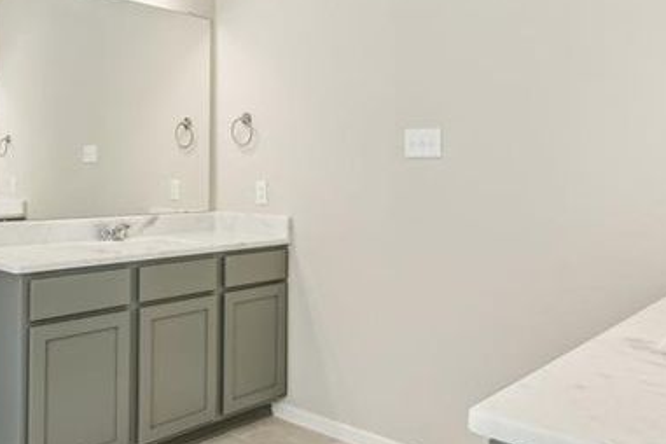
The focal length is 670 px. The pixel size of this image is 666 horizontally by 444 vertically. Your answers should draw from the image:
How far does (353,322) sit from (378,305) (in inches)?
6.4

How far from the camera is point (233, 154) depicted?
3.51 meters

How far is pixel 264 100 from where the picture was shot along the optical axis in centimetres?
334

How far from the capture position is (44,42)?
110 inches

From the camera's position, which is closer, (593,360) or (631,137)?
(593,360)

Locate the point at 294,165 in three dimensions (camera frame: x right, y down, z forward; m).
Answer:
(-0.21, -0.29, 3.26)

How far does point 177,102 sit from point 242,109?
13.7 inches

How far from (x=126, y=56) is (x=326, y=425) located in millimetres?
2023

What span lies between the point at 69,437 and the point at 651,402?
207 cm

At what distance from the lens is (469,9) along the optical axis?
2673 mm

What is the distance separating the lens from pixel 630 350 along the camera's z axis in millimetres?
1383

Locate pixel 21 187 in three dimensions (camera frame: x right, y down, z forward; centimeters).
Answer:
(-136, -15, 277)

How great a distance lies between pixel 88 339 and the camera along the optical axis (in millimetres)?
2514

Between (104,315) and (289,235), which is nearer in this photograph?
(104,315)

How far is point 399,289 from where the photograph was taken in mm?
2963

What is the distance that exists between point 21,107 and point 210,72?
109 cm

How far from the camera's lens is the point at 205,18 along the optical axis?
3500mm

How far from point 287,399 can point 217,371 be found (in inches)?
19.1

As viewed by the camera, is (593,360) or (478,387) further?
(478,387)

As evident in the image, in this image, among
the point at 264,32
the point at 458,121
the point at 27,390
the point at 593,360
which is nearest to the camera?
the point at 593,360

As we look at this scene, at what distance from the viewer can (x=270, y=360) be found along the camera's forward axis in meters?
3.31

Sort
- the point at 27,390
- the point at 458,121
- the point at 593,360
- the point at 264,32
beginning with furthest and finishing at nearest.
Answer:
the point at 264,32 → the point at 458,121 → the point at 27,390 → the point at 593,360

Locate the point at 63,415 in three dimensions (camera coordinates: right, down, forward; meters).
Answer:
(-1.00, 0.70, 2.44)
